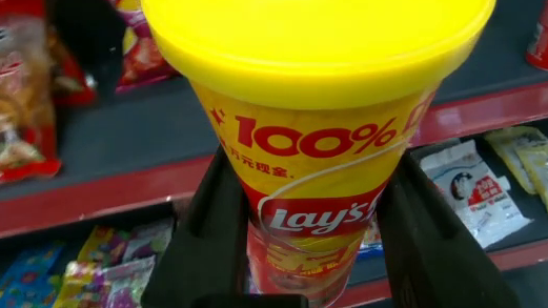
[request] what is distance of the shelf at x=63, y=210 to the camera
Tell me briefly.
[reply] The shelf at x=63, y=210 lies at roughly 37.8 centimetres from the camera.
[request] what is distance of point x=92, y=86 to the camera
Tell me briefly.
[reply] Point x=92, y=86 lies at roughly 51.4 centimetres from the camera.
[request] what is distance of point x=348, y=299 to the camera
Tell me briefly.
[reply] Point x=348, y=299 lies at roughly 65.0 centimetres from the camera.
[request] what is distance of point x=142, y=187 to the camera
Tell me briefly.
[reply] Point x=142, y=187 lies at roughly 37.3 centimetres from the camera.
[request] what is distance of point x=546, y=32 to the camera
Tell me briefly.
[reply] Point x=546, y=32 lies at roughly 35.9 centimetres from the camera.
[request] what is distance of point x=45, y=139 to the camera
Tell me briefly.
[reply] Point x=45, y=139 lies at roughly 40.5 centimetres from the camera.
